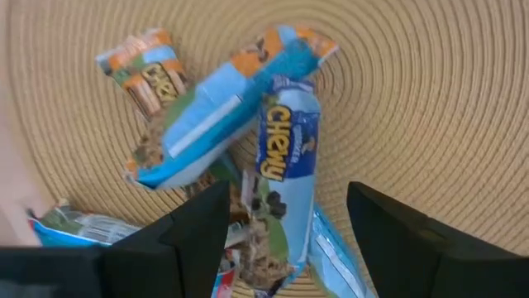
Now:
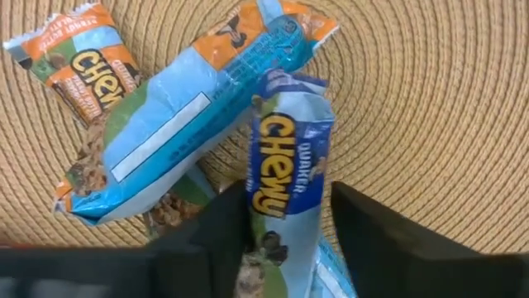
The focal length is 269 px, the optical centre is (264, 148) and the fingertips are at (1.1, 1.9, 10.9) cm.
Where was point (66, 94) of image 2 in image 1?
[136, 95]
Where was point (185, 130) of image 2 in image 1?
[222, 121]
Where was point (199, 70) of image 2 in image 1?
[233, 78]
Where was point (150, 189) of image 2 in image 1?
[195, 164]
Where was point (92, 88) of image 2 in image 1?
[155, 91]
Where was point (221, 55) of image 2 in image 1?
[250, 67]
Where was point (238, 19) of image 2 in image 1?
[263, 41]
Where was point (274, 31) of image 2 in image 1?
[289, 50]
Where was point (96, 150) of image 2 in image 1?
[156, 135]
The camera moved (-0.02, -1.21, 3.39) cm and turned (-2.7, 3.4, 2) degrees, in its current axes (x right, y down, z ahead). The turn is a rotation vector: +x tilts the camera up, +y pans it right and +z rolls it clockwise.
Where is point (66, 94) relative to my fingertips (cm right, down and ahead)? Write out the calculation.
In image 1: (136, 95)
Lens distortion: small
Without the rotation = (136, 95) rotated by (2.7, -3.4, -2) degrees = (112, 85)
Parallax in x = 112 − 66 = 46 px
Pixels from centre = 112 − 264 = -152 px
Depth = (focal length × move right − pixels from centre × move ahead) ÷ parallax = (269 × (-0.02) − (-152) × 3.39) ÷ 46 = (-5.38 − (-515.28)) ÷ 46 = 509.9 ÷ 46 = 11.1 cm
Right of the camera = (x − centre x) × depth ÷ focal length = (66 − 264) × 11.1 ÷ 269 = -8.2 cm
Down from the camera = (y − centre y) × depth ÷ focal length = (94 − 148) × 11.1 ÷ 269 = -2.2 cm
From the fingertips = (right, down, depth) − fingertips = (-8.2, -2.2, 11.1) − (1.1, 1.9, 10.9) = (-9.3, -4.1, 0.2) cm
Would the fingertips close on that exact spot? no
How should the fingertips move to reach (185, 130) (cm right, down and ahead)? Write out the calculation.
In image 1: (222, 121)
Lens distortion: small
Without the rotation = (222, 121) rotated by (2.7, -3.4, -2) degrees = (204, 110)
Parallax in y = 110 − 130 = -20 px
Pixels from centre = 110 − 148 = -38 px
Depth = (focal length × move down − pixels from centre × move ahead) ÷ parallax = (269 × (-1.21) − (-38) × 3.39) ÷ (-20) = (-325.49 − (-128.82)) ÷ (-20) = -196.67 ÷ (-20) = 9.8 cm
Right of the camera = (x − centre x) × depth ÷ focal length = (185 − 264) × 9.8 ÷ 269 = -2.9 cm
Down from the camera = (y − centre y) × depth ÷ focal length = (130 − 148) × 9.8 ÷ 269 = -0.7 cm
From the fingertips = (right, down, depth) − fingertips = (-2.9, -0.7, 9.8) − (1.1, 1.9, 10.9) = (-4.0, -2.6, -1.1) cm
Would the fingertips close on that exact spot? no
